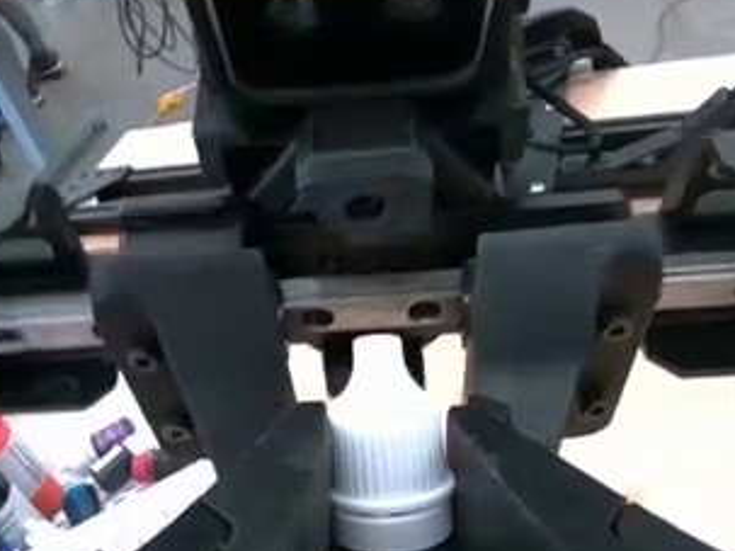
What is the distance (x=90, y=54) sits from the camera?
146.55 inches

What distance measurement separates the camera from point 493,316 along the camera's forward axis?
0.409ft

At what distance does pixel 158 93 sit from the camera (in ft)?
10.325

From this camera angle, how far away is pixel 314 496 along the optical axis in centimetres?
8.1

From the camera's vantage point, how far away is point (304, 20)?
121 millimetres

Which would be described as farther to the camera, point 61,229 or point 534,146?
point 534,146

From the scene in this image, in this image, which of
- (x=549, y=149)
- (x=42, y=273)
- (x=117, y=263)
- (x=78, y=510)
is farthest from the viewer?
(x=549, y=149)

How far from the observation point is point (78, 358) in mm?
167

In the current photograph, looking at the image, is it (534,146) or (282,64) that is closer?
(282,64)

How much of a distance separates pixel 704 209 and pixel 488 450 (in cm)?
7.9

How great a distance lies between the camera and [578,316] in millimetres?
124

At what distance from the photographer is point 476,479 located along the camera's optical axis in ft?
0.289

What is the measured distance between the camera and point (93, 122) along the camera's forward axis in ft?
10.134

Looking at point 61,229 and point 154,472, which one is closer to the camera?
point 61,229

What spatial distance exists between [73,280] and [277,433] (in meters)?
0.070

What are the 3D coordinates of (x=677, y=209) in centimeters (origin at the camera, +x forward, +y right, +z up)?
(14.5, 5.5, 1.2)

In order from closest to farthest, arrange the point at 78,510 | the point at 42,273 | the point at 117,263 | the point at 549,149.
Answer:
the point at 117,263 → the point at 42,273 → the point at 78,510 → the point at 549,149

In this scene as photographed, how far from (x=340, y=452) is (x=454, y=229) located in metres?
0.060

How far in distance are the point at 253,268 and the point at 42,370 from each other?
0.073 meters

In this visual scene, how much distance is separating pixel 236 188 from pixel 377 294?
3.2 centimetres

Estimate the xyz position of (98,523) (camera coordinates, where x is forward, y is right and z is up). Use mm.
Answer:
(311, -111, -101)

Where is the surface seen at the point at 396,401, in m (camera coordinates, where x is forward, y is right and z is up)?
(0.094, 0.003, -0.015)

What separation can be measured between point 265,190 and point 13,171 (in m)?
3.118
